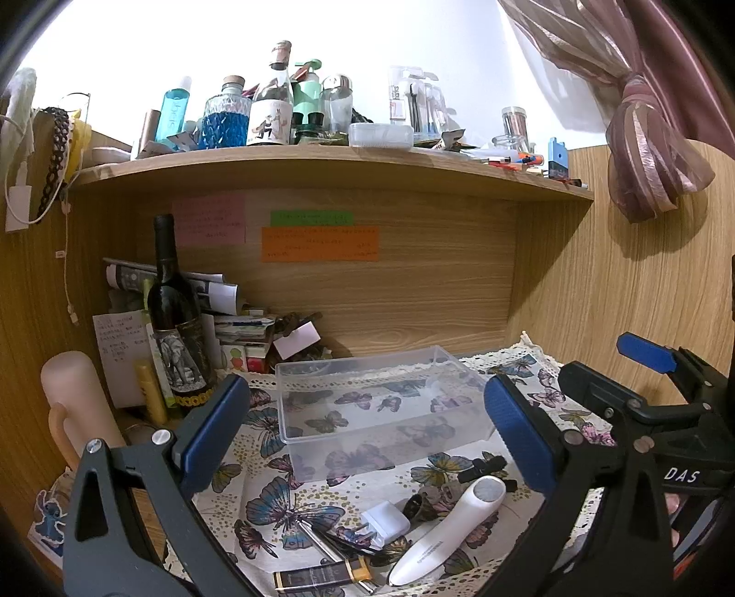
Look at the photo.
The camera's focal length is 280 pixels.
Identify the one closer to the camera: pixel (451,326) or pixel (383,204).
pixel (383,204)
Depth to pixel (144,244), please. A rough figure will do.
40 centimetres
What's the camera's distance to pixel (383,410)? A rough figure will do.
39 centimetres
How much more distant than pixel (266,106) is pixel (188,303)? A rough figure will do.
5 centimetres
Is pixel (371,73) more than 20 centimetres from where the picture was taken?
yes
